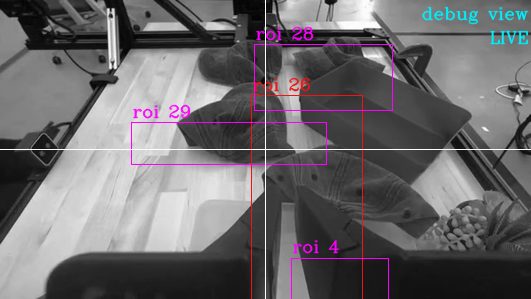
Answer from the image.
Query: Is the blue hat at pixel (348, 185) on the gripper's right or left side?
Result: Right.
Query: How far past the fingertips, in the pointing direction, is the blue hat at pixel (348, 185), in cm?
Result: 20.9 cm.
